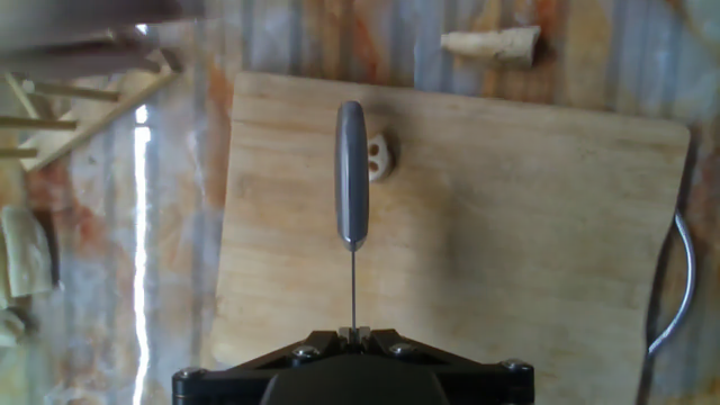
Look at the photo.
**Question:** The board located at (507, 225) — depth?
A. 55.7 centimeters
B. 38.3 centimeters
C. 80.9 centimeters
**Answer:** B.

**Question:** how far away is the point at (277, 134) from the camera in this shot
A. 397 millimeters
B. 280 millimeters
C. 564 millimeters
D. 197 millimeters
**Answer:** A.

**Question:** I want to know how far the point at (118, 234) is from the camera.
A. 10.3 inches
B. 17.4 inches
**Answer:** B.

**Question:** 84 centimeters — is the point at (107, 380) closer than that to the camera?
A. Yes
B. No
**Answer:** A.

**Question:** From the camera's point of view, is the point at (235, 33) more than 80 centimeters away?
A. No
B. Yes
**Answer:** A.

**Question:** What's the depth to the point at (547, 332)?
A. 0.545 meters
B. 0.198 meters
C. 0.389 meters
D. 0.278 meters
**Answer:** C.

